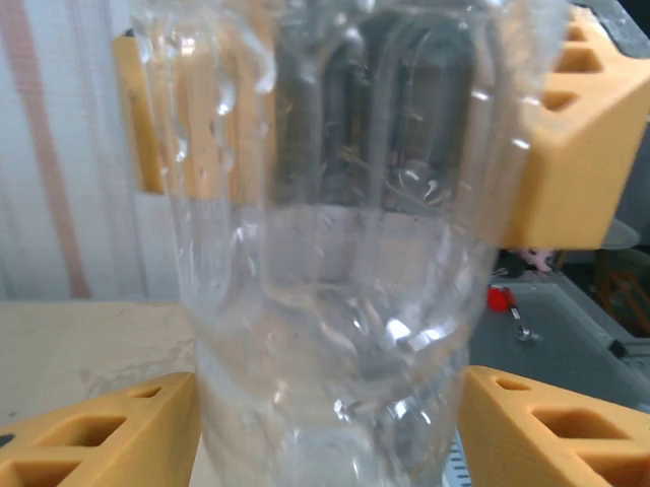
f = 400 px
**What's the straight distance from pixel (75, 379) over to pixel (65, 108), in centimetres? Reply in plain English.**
~39.9 centimetres

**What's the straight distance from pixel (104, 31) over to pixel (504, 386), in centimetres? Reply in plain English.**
~65.9 centimetres

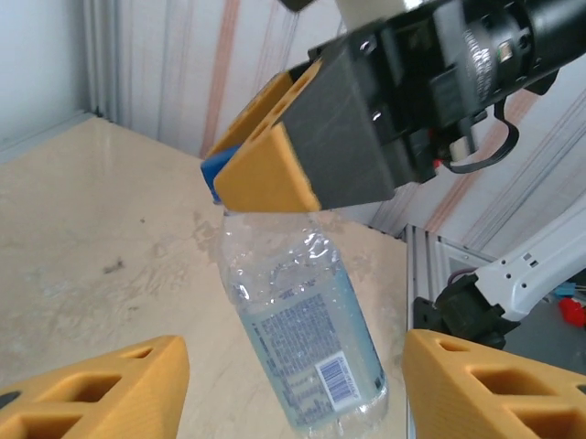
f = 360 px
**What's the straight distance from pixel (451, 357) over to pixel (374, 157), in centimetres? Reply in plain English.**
~7.9 centimetres

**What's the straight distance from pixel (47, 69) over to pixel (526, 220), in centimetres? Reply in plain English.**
~100.0 centimetres

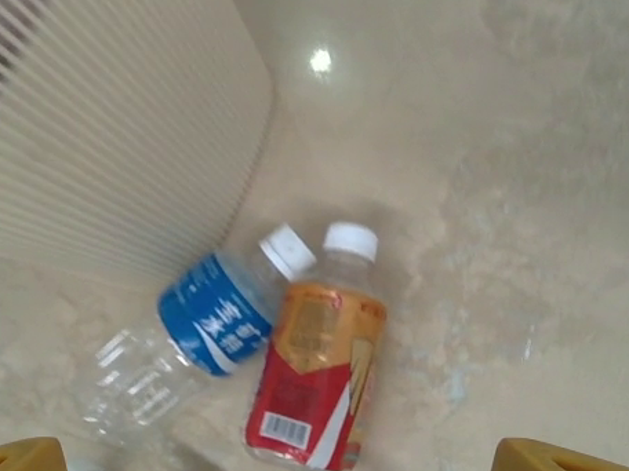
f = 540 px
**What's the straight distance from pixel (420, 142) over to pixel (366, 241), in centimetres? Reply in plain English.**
~8.6 centimetres

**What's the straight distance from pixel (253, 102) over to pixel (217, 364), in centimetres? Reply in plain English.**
~17.4 centimetres

